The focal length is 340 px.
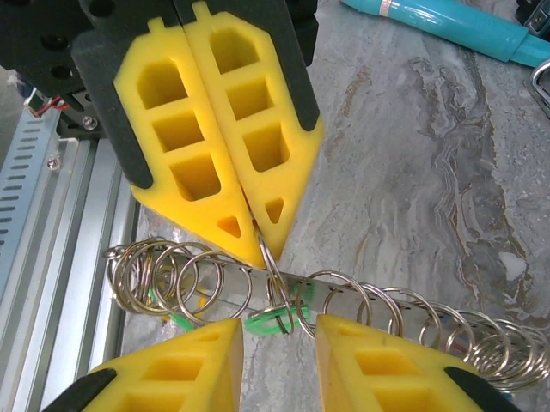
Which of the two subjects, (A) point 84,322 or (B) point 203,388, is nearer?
(B) point 203,388

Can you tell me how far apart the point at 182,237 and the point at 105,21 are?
21.2 cm

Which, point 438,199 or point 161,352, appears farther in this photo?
point 438,199

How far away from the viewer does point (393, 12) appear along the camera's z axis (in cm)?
35.6

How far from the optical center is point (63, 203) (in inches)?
11.63

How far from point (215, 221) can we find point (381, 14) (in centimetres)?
37.7

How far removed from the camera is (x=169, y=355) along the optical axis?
2.82 inches

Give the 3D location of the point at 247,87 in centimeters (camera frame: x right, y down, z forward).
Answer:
(-0.7, -2.9, 8.3)

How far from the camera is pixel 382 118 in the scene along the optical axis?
0.317 metres

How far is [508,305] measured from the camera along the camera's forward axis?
0.776ft

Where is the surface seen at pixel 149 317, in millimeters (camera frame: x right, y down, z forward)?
(-94, 82, 247)

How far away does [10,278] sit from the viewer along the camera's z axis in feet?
0.876

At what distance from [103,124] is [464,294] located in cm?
25.5

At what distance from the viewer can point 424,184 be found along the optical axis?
0.283 m

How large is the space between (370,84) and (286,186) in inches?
11.52

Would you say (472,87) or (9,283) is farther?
(472,87)

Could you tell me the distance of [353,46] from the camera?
0.362 m
